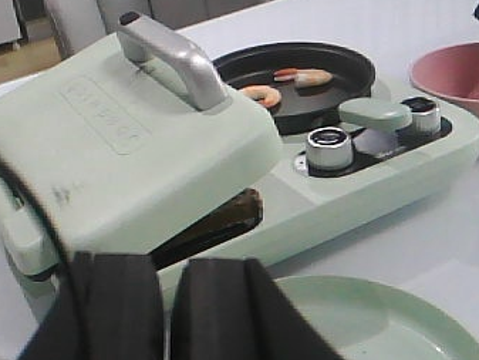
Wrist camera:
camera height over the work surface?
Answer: It's 33.1 cm up.
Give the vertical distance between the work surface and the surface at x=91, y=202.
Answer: Its height is 10.5 cm.
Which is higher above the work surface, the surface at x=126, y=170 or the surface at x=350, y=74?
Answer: The surface at x=126, y=170 is higher.
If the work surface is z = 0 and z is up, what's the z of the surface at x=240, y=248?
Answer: Its height is 5.2 cm.
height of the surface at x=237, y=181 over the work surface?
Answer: Its height is 10.2 cm.
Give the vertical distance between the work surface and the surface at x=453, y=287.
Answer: Its height is 0.0 cm.
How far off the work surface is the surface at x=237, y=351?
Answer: Its height is 26.3 cm.
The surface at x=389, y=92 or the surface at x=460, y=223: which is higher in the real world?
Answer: It's the surface at x=389, y=92.
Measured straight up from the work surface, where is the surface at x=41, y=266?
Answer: It's 6.9 cm up.
